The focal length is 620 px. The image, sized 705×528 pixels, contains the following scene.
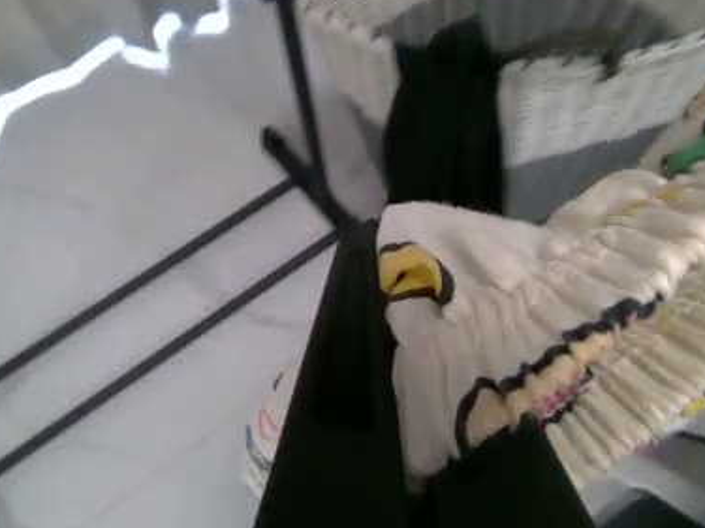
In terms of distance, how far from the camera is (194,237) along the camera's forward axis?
3.504 ft

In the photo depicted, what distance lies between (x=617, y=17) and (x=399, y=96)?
1.440ft

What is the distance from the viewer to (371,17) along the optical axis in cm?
83.7

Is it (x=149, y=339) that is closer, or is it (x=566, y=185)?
(x=566, y=185)

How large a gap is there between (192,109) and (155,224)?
0.883 feet

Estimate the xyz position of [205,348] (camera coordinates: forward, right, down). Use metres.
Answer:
(0.968, -0.232, 0.134)

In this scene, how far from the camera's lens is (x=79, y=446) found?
90.7cm

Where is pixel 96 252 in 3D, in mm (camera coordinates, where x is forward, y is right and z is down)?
(1069, -452, -20)

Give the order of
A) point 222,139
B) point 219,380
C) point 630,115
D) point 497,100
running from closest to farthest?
point 497,100
point 630,115
point 219,380
point 222,139

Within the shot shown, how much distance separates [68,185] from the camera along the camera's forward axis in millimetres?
1140

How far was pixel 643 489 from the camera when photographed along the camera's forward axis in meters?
0.588

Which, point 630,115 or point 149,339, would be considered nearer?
point 630,115

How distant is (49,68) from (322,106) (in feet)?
1.834

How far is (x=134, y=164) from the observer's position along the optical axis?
3.791 ft

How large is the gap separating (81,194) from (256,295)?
1.361ft

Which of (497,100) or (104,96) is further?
(104,96)

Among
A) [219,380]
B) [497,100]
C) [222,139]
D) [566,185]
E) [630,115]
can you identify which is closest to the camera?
[497,100]

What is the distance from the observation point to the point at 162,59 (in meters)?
1.266

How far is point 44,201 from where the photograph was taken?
1127 mm

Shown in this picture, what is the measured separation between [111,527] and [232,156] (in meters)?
0.655

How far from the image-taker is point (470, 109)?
1.902ft

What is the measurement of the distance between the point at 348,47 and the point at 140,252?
578mm

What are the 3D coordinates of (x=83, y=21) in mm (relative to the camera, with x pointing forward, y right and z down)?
(1184, -533, -482)
